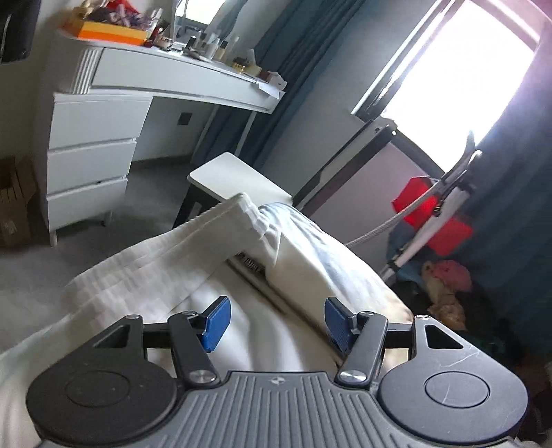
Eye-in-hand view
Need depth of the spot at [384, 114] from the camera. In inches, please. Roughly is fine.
53 in.
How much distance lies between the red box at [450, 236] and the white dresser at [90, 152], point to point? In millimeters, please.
1390 mm.
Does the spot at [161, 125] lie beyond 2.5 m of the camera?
No.
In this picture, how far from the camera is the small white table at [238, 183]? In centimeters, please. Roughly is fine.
100 cm.
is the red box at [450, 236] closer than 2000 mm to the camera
Yes.
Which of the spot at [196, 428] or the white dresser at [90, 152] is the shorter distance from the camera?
The spot at [196, 428].
